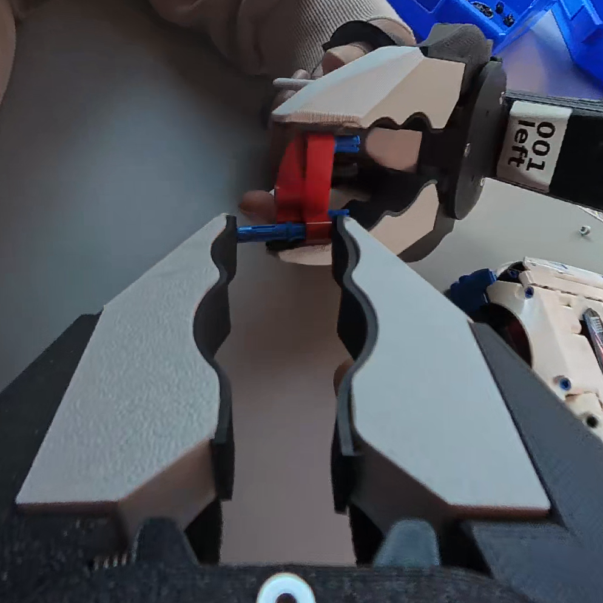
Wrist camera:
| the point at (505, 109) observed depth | 239 mm |
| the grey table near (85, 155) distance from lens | 228 mm |
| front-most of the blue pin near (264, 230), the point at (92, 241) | The blue pin near (264, 230) |
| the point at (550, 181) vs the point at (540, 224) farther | The point at (540, 224) |
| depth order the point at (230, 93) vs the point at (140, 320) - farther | The point at (230, 93) |
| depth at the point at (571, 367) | 227 mm |
